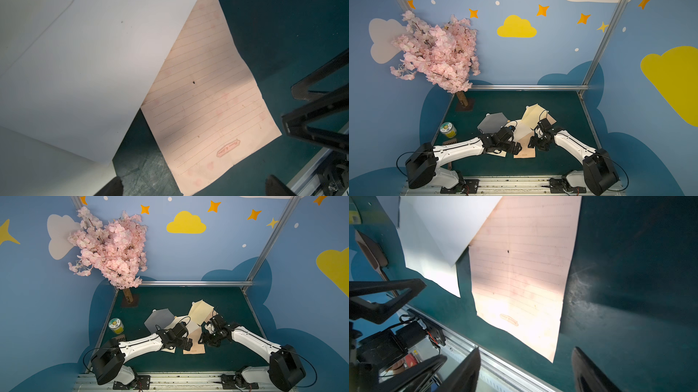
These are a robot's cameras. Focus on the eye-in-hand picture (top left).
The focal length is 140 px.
(1) The white envelope at column 79, row 57 is to the right of the end effector, true?
A) Yes B) No
Solution: B
(2) Tell me the distance between the camera and the white envelope at column 79, row 57.
A) 0.088 m B) 0.058 m C) 0.199 m D) 0.132 m
Solution: D
